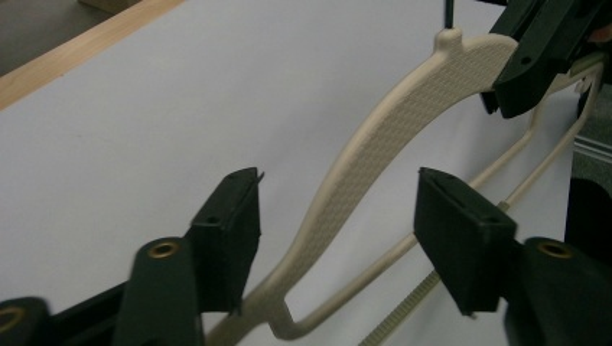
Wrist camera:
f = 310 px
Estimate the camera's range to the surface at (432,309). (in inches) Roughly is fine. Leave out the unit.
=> 8
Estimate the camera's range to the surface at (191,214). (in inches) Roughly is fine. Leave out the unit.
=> 9
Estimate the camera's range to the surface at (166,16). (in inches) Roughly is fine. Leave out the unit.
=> 16
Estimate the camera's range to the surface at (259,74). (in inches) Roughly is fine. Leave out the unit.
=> 14
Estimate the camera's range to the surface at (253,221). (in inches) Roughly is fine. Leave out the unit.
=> 4
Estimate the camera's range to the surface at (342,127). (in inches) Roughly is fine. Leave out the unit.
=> 12
